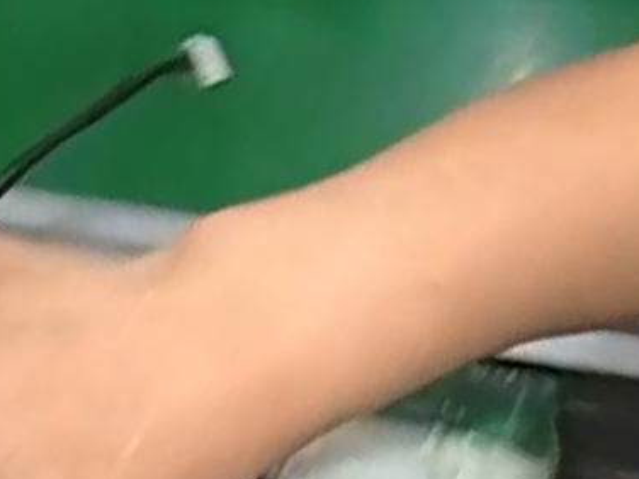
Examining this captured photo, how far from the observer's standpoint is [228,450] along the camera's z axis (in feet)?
0.794

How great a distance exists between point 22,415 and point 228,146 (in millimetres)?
426

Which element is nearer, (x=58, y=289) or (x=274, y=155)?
(x=58, y=289)

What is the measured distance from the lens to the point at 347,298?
0.830 ft

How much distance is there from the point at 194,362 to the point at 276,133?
0.400 m

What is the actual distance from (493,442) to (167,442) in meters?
0.183

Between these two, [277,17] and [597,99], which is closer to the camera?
[597,99]

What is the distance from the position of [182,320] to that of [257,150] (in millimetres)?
399

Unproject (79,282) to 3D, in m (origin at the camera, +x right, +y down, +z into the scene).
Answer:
(-0.046, 0.008, 0.237)

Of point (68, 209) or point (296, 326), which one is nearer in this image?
point (296, 326)

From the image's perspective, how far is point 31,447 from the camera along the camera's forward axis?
0.708 feet

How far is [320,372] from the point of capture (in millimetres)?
251

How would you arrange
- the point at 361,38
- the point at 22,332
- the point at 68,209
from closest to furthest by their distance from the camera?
the point at 22,332 < the point at 68,209 < the point at 361,38

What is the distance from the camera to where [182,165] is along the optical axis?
2.090 feet

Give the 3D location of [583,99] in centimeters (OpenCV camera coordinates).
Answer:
(7.1, -3.7, 31.7)

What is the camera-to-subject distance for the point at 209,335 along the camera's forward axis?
0.795ft

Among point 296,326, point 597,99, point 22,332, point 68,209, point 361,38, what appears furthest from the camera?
point 361,38

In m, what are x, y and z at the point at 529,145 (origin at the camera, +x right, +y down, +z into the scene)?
(0.053, -0.024, 0.302)

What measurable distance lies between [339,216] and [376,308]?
2.1 centimetres

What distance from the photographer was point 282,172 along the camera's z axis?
2.099 ft

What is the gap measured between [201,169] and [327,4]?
0.112 meters

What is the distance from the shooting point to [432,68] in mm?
606

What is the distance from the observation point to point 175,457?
23.5 cm
